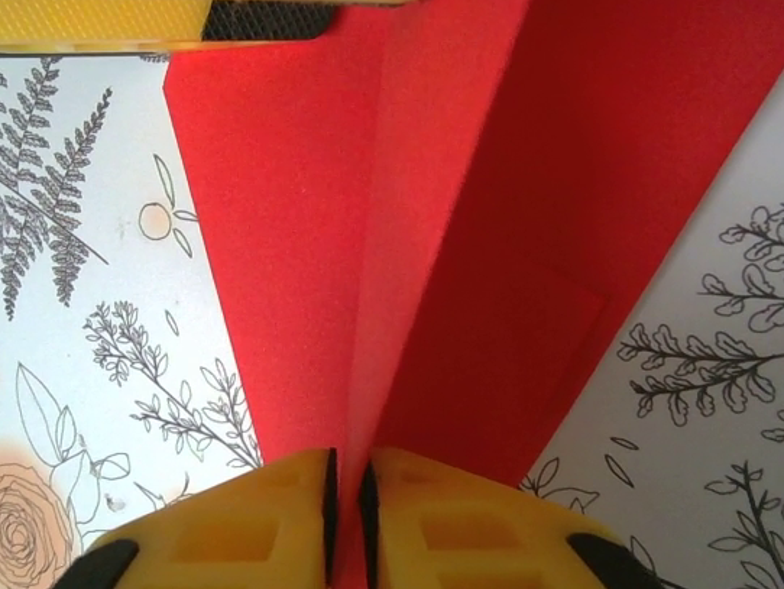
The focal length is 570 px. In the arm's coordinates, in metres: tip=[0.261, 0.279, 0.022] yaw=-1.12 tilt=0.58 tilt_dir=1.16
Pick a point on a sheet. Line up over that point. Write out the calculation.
Sheet: pixel (483, 201)
Going straight down, the gripper lands at: (349, 473)
Gap right in the image ≈ 0.023 m
Gap up in the image ≈ 0.045 m
Image right, in the arm's axes = (cos(yaw), sin(yaw)) = (cos(-1.12), sin(-1.12)) = (0.436, -0.900)
Image up, in the arm's axes = (-sin(yaw), cos(yaw)) = (0.900, 0.436)
Move = gap right × image right + gap up × image up = 0.023 × (0.436, -0.900) + 0.045 × (0.900, 0.436) = (0.051, -0.001) m
Goal = tip + move = (0.261, 0.279) + (0.051, -0.001) = (0.312, 0.278) m
Distance to move = √(0.051² + (-0.001)²) = 0.051 m
Lined up to begin with (within 0.02 m)? 0.051 ≥ 0.02, so no
